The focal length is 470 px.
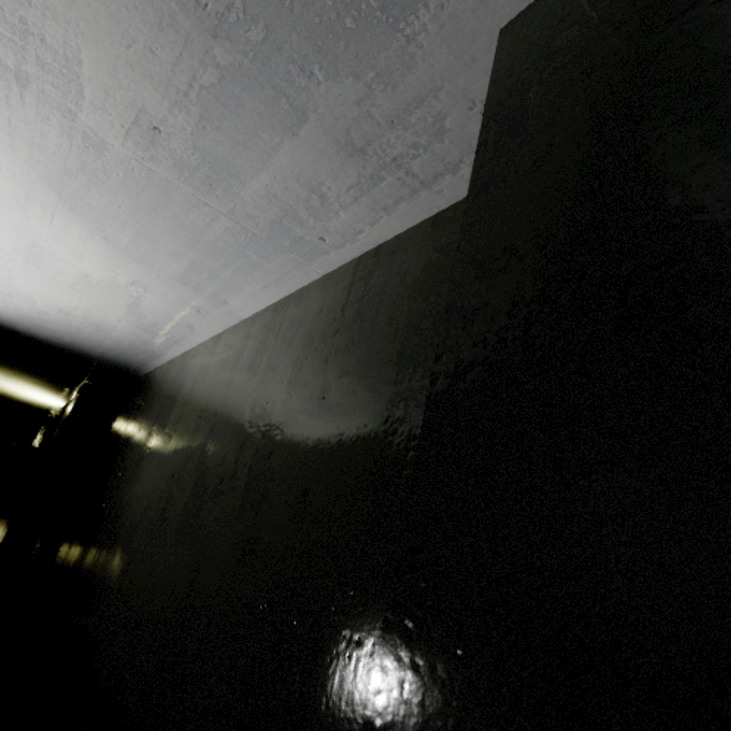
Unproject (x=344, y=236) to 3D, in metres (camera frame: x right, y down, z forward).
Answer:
(-0.12, -0.76, 2.69)

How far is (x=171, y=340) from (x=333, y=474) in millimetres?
3895

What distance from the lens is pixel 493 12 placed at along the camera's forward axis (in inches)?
56.1

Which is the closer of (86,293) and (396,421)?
(396,421)

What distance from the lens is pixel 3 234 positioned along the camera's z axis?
3.77 meters

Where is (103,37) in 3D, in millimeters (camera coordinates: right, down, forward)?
(-1091, -1369, 1805)

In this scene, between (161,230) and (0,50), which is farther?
(161,230)

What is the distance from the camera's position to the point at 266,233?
112 inches

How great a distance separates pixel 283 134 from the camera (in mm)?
2080

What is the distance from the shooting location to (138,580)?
11.1ft

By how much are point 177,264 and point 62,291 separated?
2.07 meters

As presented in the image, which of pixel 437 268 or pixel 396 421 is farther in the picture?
pixel 437 268

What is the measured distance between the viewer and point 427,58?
5.27ft

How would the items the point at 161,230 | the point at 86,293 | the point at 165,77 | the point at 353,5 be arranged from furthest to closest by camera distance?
the point at 86,293 → the point at 161,230 → the point at 165,77 → the point at 353,5

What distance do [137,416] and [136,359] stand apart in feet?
3.00

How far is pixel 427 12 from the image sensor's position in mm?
1465

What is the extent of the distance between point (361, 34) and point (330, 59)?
0.16 m

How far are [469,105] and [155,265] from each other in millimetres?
2810

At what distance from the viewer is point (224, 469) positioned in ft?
9.90

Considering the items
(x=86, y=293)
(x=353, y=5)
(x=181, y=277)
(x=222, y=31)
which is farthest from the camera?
(x=86, y=293)

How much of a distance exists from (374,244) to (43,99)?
187cm

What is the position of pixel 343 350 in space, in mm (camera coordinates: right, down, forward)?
(-118, -85, 2454)

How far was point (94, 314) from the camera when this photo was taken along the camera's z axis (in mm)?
5083
